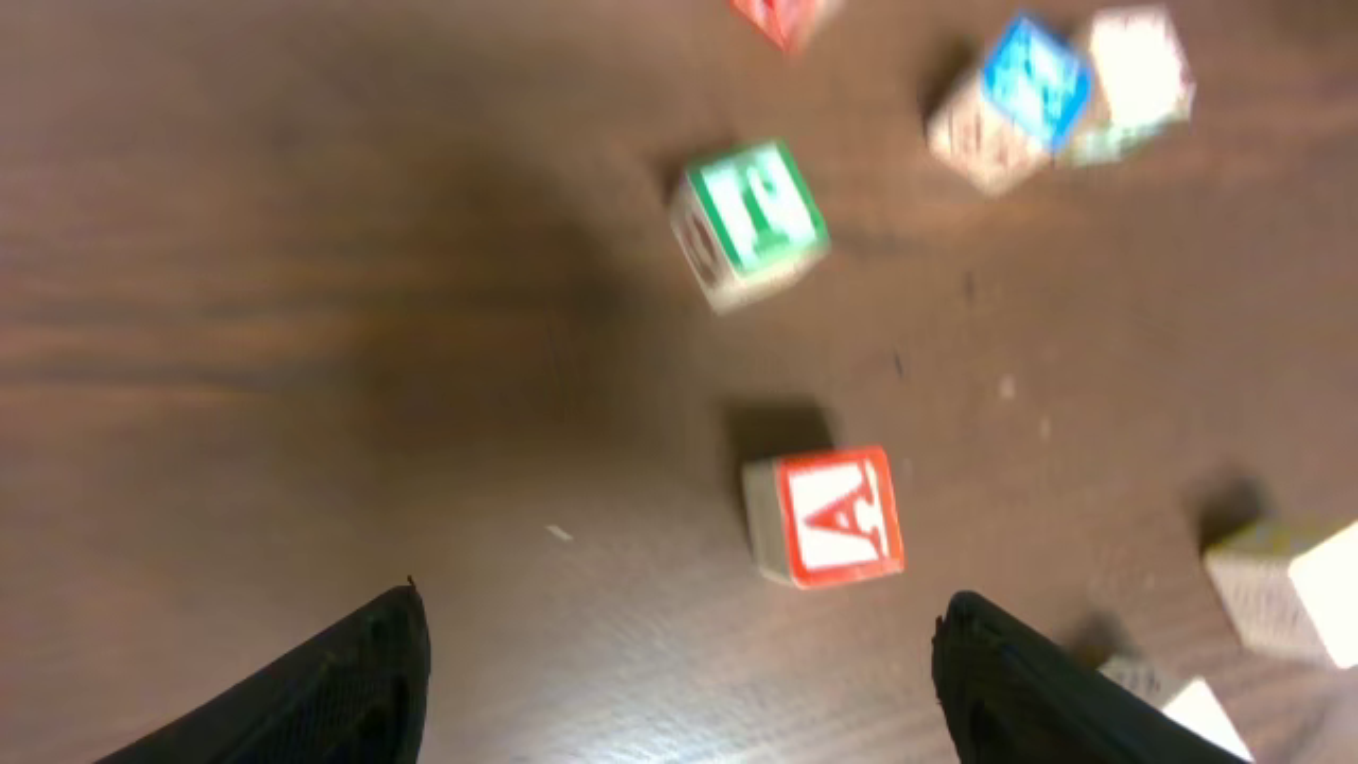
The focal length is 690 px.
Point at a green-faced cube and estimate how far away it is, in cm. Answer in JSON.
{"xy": [747, 219], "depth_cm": 17.7}
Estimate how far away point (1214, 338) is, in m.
0.239
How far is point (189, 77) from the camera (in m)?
0.186
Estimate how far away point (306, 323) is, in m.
0.181
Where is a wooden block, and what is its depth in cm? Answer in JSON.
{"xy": [817, 495], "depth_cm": 16.9}
